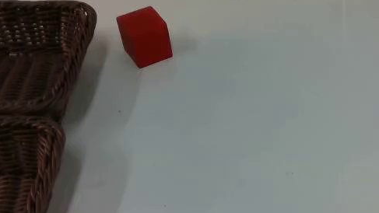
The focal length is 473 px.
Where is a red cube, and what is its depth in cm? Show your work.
Pixel: (144, 36)
Endpoints: (136, 10), (154, 63)
Size in the image = sqrt((154 - 136)**2 + (63 - 10)**2) = 56 px
Physical size ~ 6.8 cm
Depth = focal length * physical size / size in the image = 473 * 6.8 / 56 = 57.4 cm
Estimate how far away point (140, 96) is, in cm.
57.4
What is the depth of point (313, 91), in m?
0.576
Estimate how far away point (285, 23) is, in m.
0.671
